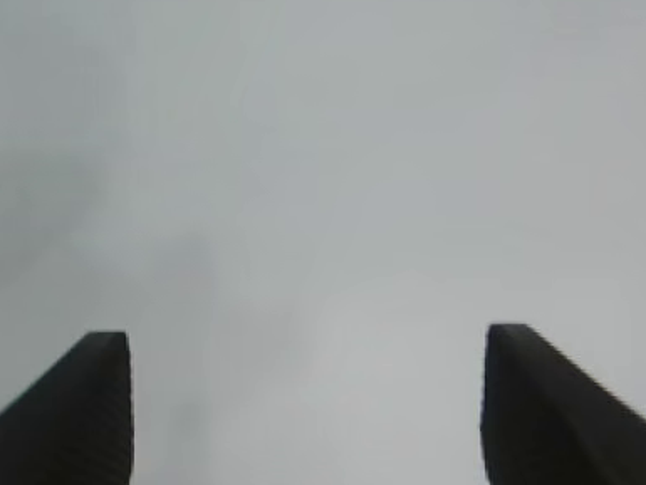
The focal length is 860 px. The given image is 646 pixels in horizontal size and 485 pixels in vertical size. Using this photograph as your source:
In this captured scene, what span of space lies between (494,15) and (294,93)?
0.382 ft

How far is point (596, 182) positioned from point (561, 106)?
4.6 centimetres

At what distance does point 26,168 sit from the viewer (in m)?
0.398

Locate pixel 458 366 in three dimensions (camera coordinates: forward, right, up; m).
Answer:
(0.335, 0.051, -0.047)

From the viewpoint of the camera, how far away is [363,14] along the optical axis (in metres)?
0.452

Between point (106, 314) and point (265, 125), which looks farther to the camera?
point (265, 125)

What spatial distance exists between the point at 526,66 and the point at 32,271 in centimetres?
25.3

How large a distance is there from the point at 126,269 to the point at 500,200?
0.539ft

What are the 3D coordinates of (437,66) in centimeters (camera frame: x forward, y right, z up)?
(42.7, 5.7, 8.8)

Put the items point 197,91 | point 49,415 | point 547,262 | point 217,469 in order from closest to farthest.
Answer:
point 49,415 < point 217,469 < point 547,262 < point 197,91

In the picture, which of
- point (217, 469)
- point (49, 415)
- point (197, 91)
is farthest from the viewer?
point (197, 91)

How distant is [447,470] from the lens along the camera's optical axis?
31.3cm

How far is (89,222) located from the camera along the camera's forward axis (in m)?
0.379

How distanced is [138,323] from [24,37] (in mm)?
192

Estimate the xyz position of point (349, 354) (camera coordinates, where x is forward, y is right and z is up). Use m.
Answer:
(0.339, 0.010, -0.043)

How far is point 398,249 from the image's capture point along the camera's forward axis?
14.42 inches

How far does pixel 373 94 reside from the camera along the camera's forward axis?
41.7 centimetres

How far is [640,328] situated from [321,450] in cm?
13.2

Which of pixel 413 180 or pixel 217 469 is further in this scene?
pixel 413 180

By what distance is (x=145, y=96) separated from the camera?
421 mm

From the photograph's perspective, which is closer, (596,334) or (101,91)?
(596,334)

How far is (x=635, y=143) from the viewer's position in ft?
1.297

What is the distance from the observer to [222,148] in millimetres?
401
